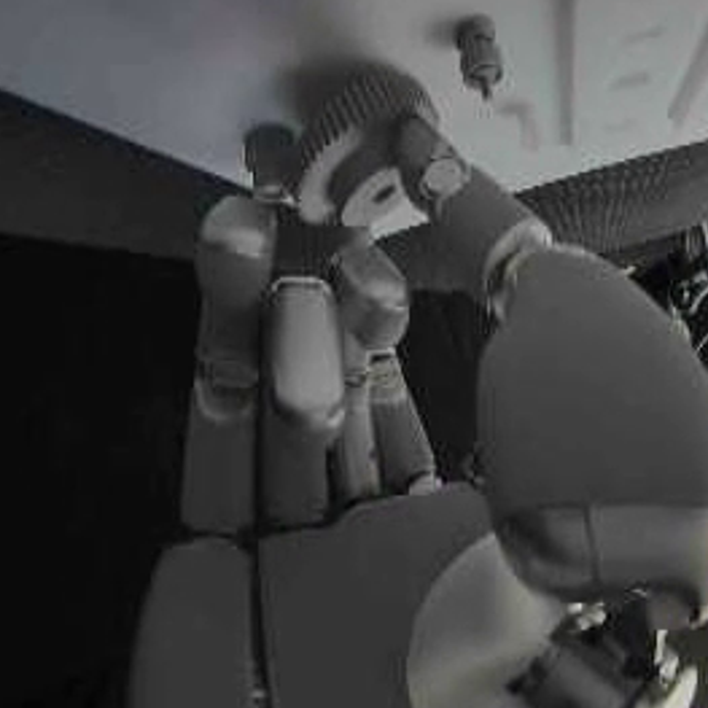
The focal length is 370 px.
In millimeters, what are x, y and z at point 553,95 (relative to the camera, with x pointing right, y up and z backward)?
(83, 89, -122)

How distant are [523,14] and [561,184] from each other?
179 millimetres

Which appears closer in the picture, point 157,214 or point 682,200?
point 157,214

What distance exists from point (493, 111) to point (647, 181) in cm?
21.5

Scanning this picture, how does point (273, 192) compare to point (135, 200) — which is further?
point (135, 200)

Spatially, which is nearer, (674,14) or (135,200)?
(674,14)

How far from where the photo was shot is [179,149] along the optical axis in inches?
5.57

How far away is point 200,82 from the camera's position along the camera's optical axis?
4.15 inches

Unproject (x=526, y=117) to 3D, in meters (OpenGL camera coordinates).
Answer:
(0.078, 0.088, -0.139)

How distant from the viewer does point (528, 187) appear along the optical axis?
0.740ft

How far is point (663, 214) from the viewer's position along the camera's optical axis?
33.2 cm

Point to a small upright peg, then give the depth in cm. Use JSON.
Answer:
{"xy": [475, 49], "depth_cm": 8.8}

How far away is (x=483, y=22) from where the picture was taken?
0.09 m

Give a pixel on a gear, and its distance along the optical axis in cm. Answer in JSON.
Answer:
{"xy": [359, 144], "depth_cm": 11.8}

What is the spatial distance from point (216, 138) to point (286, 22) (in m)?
0.06

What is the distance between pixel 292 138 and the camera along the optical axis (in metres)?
0.14

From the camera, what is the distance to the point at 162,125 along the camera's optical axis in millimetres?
124

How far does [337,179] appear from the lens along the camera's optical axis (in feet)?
0.42
